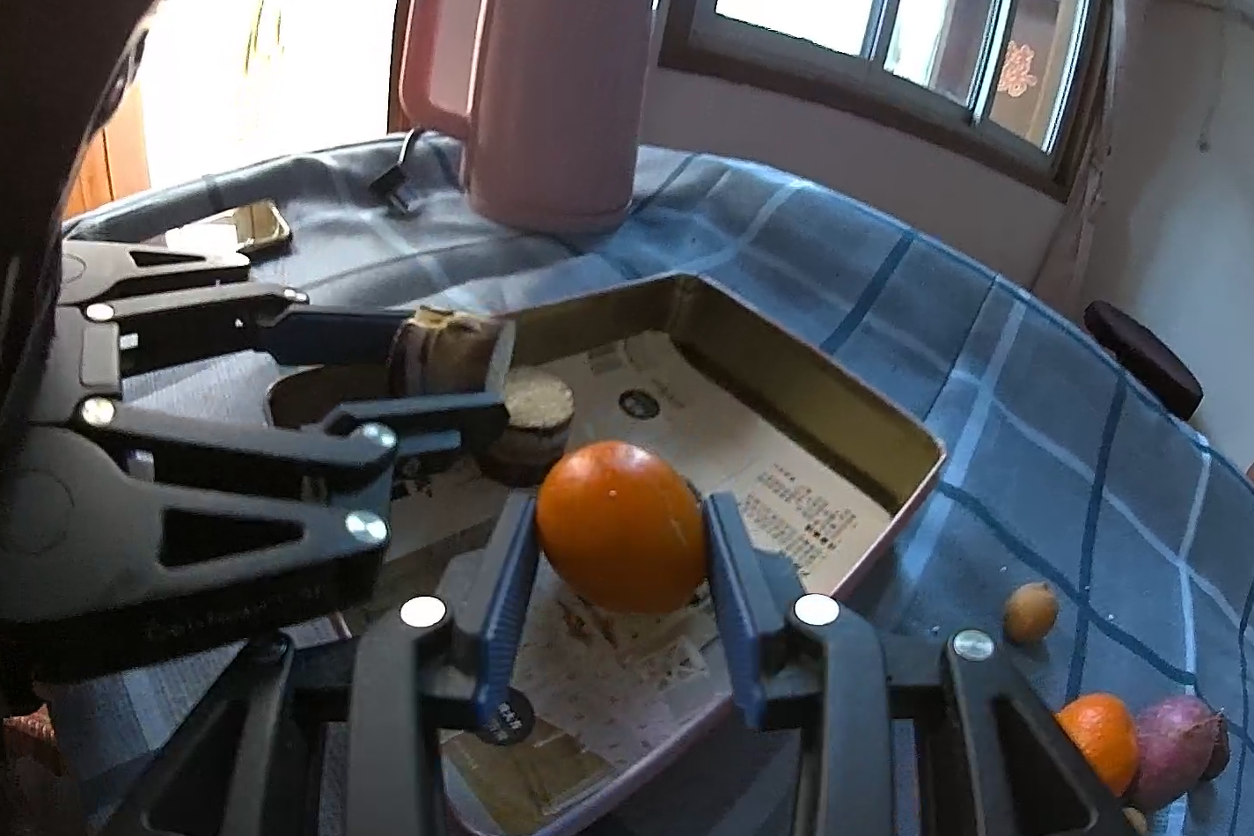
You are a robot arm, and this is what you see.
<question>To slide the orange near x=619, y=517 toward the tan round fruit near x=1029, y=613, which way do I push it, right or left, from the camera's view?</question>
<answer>right</answer>
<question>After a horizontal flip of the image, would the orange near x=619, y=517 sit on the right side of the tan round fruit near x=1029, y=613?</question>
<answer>yes</answer>
